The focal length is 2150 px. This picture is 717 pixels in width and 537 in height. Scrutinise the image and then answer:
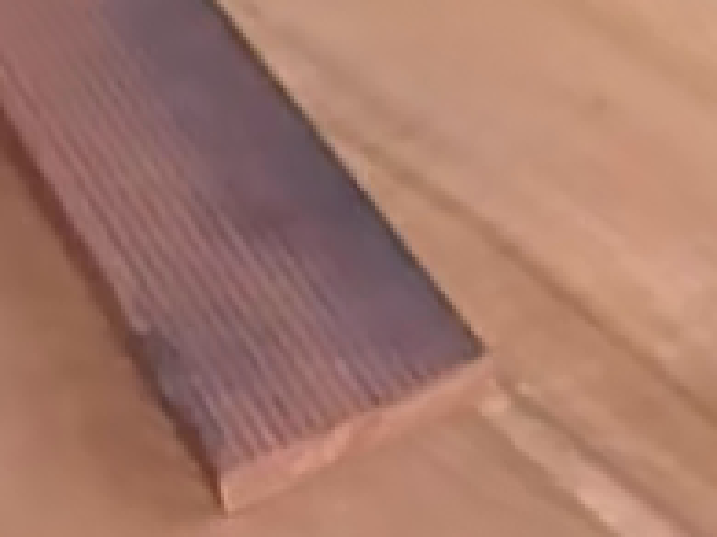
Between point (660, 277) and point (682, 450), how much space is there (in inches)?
2.58

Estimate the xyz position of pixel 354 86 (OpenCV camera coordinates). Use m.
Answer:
(-0.001, -0.064, 0.753)

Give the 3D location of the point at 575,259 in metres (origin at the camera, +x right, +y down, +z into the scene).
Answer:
(0.069, -0.003, 0.683)

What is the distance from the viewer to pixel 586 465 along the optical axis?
0.632 m

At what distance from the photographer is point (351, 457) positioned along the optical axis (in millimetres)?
628

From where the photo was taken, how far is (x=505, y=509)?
2.039ft

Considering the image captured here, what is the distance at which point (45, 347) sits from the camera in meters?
0.669

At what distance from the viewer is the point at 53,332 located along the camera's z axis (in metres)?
0.673

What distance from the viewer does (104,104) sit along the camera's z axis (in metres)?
0.726

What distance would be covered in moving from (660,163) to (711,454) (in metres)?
0.124

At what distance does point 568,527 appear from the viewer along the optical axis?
0.617 meters

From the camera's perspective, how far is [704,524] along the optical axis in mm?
613

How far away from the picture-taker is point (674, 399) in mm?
643

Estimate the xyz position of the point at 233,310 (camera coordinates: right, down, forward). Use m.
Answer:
(-0.038, 0.013, 0.657)
